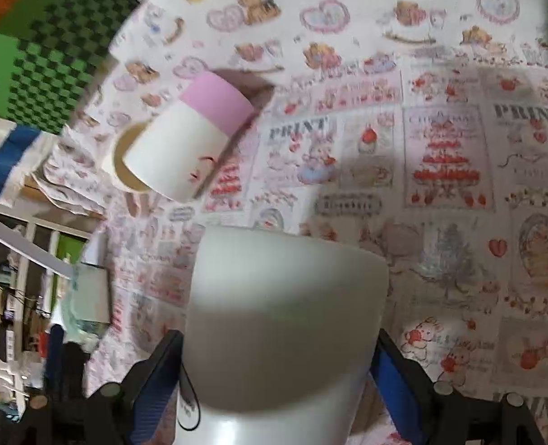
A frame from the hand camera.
Operator: Pixel column 164, row 279 to the white cup at column 274, row 361, how far?
Robot: 21.4 cm
Operator: I'm checking: the white cup at column 274, row 361 further than 20 cm from the camera?
Robot: nope
Operator: What's the extra depth of pixel column 112, row 282 beyond pixel column 366, row 227?
Robot: 19.1 cm
Operator: Is it pixel column 218, row 72 or pixel column 57, row 234 that's farther from the camera?
Robot: pixel column 57, row 234
Operator: I want to know how far pixel column 142, row 230 is from the camera.
Robot: 31.9 cm
Operator: does pixel column 164, row 279 sit further than 35 cm away from the lens
Robot: nope
Operator: Let me know the depth of pixel column 429, row 218.
Robot: 13.3 cm
